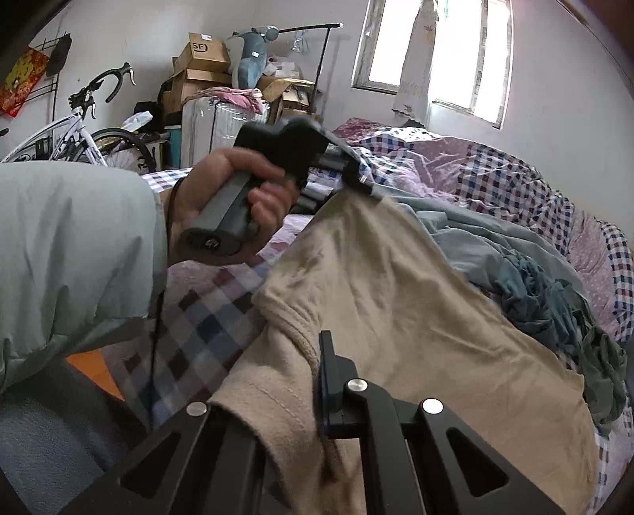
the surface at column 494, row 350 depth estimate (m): 0.205
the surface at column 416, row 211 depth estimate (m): 0.562
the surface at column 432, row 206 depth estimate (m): 0.572
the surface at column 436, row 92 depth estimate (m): 1.011
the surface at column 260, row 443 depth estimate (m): 0.060
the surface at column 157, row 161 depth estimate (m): 1.175
